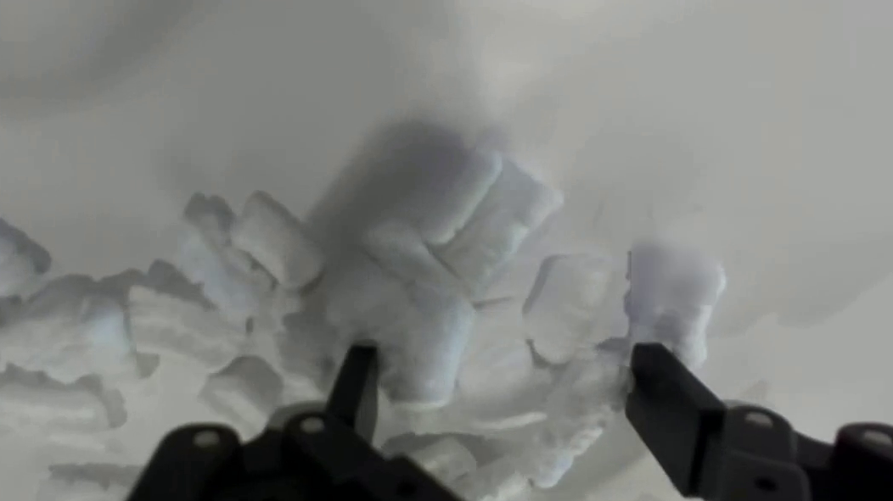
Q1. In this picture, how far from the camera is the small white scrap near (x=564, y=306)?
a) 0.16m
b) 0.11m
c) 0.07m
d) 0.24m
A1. a) 0.16m

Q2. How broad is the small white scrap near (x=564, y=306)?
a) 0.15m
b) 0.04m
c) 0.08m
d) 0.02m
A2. d) 0.02m

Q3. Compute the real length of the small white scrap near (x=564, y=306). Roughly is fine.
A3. 0.03m

